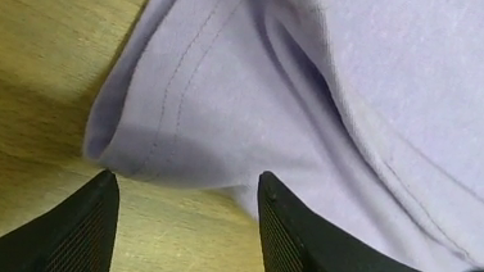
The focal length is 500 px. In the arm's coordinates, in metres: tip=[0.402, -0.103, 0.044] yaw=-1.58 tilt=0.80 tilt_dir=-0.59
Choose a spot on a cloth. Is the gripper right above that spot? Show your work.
Cloth: pixel (375, 25)
Spot straight below the gripper: (155, 164)
Offset right in the image ~ 0.100 m
Offset up in the image ~ 0.043 m
Image right, in the arm's axes = (cos(yaw), sin(yaw)) = (cos(-1.58), sin(-1.58)) = (-0.009, -1.000)
Image up, in the arm's axes = (-sin(yaw), cos(yaw)) = (1.000, -0.009)
Move = offset right * image right + offset up * image up = 0.100 * (-0.009, -1.000) + 0.043 * (1.000, -0.009) = (0.042, -0.100) m
New position = tip + move = (0.402, -0.103) + (0.042, -0.100) = (0.444, -0.203) m
Distance to move = sqrt(0.042**2 + (-0.100)**2) = 0.108 m
Lined up (within 0.02 m)? 0.108 >= 0.02, so no
